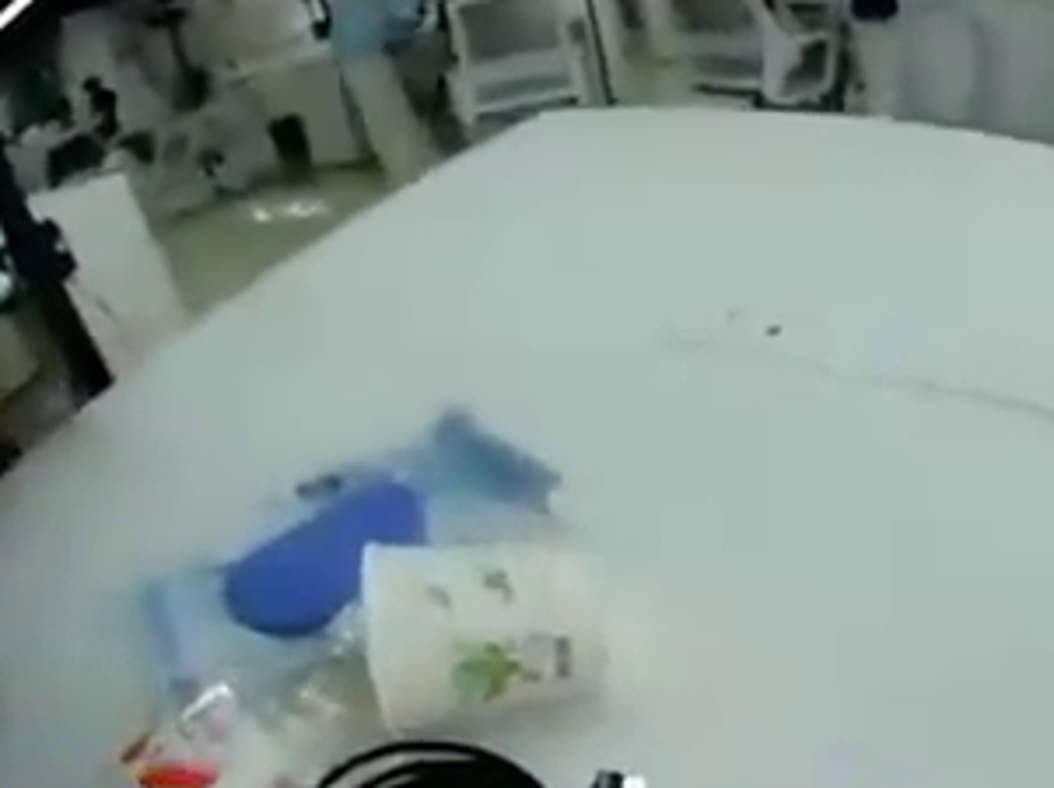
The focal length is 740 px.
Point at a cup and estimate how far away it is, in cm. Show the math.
Position in the image: (477, 635)
Edges: (362, 639), (604, 639)
Size in the image = 604 − 362 = 242 px
Actual size ≈ 8.2 cm
Depth = focal length × actual size / size in the image = 740 × 8.2 / 242 = 25.1 cm
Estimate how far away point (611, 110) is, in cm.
97.3
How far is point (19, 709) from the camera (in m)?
0.33
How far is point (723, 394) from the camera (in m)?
0.40
